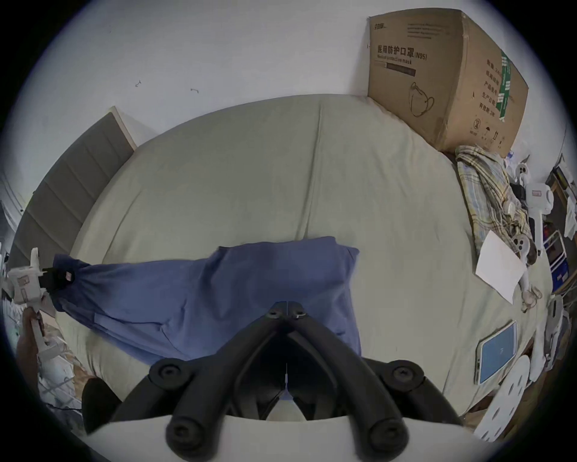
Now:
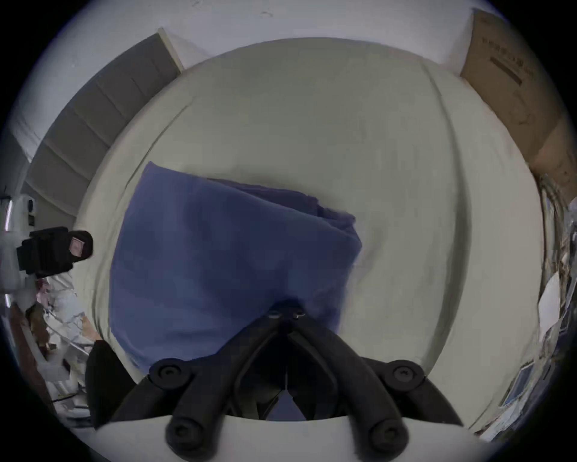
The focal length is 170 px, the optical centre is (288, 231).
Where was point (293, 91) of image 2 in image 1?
[200, 184]
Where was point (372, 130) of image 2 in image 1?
[239, 204]
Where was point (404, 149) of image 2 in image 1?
[259, 210]
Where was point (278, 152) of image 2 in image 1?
[187, 234]
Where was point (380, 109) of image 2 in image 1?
[251, 182]
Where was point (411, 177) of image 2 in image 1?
[258, 229]
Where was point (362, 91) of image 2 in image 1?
[244, 169]
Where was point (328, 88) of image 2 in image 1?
[221, 175]
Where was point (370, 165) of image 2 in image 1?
[232, 230]
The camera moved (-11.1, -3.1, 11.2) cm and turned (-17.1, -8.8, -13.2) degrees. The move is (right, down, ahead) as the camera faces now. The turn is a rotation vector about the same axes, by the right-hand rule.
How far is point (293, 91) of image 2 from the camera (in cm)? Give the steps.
In image 1: (200, 184)
Lens distortion: too large to triangulate
Depth by eye ≈ 19.3 cm
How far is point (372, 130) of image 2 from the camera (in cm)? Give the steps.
In image 1: (239, 204)
Lens distortion: too large to triangulate
Depth by eye ≈ 15.0 cm
